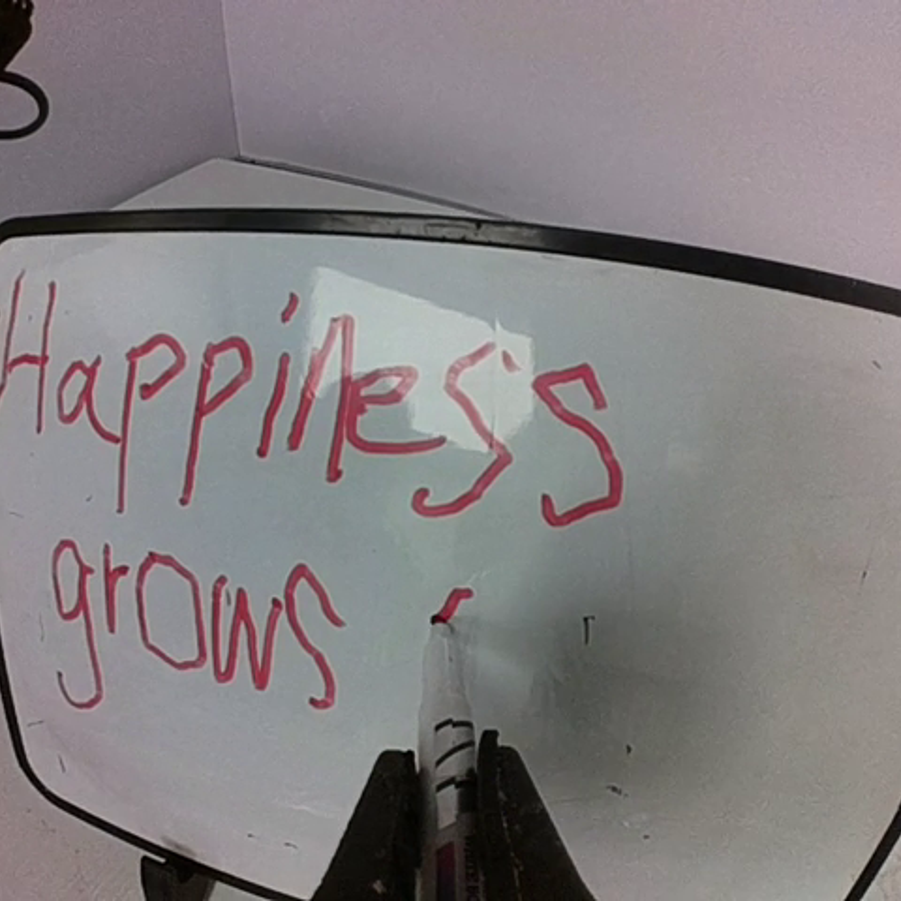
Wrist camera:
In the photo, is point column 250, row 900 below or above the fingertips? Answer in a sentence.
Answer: Point column 250, row 900 appears below the fingertips in the photo.
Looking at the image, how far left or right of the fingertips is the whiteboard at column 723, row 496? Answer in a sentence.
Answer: Seen from the wrist camera, the whiteboard is offset from the fingertips by 56 mm to the right.
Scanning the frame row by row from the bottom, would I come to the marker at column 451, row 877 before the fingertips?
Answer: Yes.
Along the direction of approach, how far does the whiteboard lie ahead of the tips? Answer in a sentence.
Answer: Along the tool axis, the whiteboard sits beyond the tool tip by 49 mm.
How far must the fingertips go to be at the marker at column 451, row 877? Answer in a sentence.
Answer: The marker is located 33 mm from the end effector's fingertips.
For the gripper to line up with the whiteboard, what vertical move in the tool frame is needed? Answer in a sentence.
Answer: From the hand camera's perspective, the whiteboard is offset from the gripper centerline by 23 mm up.
